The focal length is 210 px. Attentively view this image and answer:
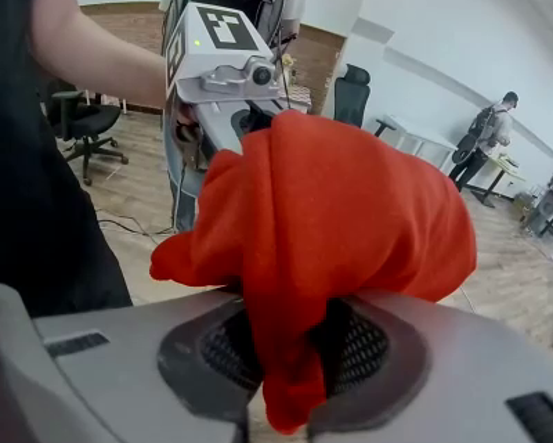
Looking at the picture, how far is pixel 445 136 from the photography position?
2258 millimetres

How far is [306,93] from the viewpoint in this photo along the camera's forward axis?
1.92 meters

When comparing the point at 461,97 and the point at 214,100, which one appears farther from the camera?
the point at 461,97

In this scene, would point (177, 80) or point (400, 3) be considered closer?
point (177, 80)

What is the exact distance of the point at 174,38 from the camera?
0.14 meters

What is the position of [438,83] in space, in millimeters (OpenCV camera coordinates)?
(2015, -1624, 1746)

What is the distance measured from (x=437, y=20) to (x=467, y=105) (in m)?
1.29

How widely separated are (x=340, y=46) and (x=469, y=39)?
1.71 metres

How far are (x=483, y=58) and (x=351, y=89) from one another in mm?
2009

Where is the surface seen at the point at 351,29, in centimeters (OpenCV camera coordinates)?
(74.7, -194.8, 148.4)

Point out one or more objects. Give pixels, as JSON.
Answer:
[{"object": "cloth", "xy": [297, 306]}]

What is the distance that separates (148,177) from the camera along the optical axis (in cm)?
170.7

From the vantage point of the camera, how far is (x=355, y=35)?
152.2 centimetres

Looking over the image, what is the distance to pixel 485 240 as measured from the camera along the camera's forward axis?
2035mm

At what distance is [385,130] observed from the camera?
2.08m

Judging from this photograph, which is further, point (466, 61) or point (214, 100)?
point (466, 61)

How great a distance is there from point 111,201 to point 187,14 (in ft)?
5.89

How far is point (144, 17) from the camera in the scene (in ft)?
5.22
